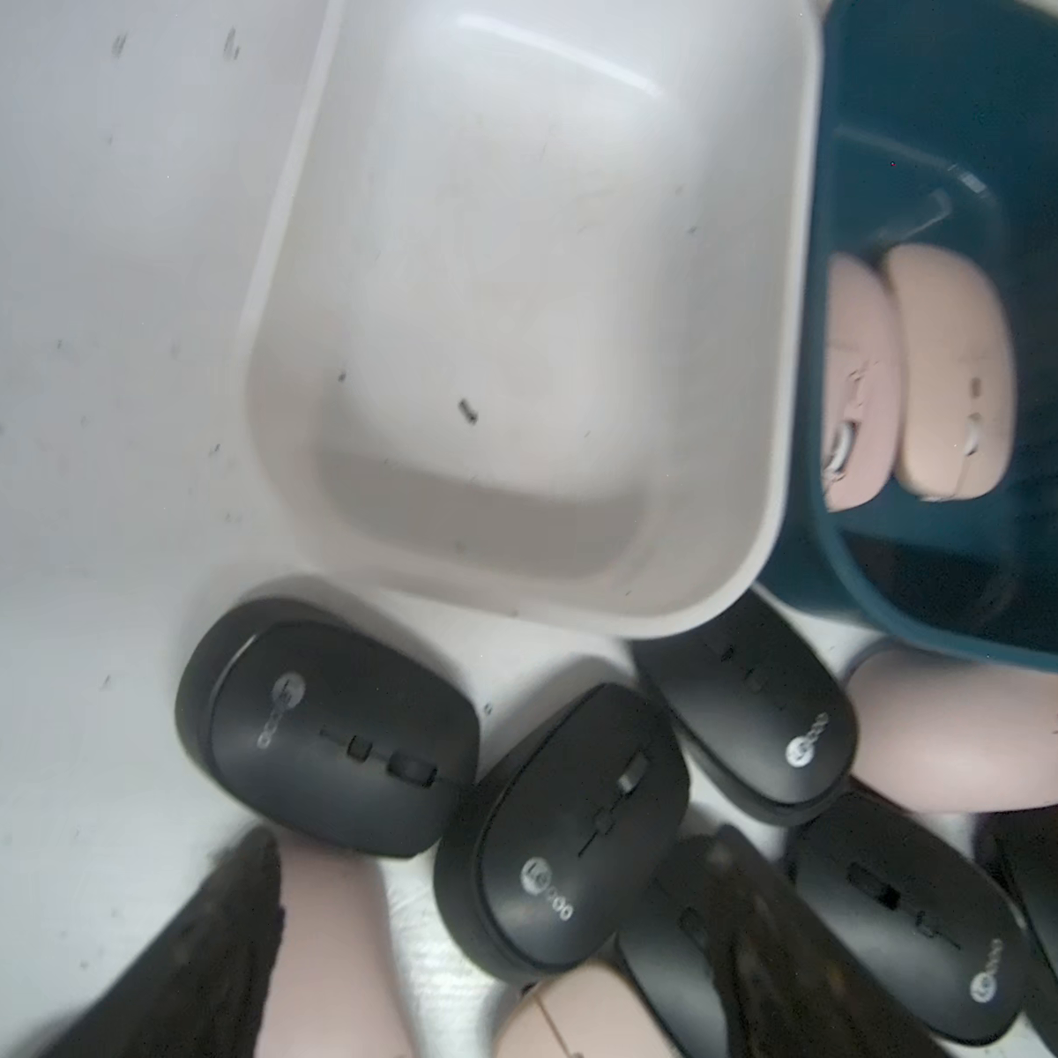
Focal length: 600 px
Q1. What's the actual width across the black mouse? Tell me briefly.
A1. Looks like 61 millimetres.

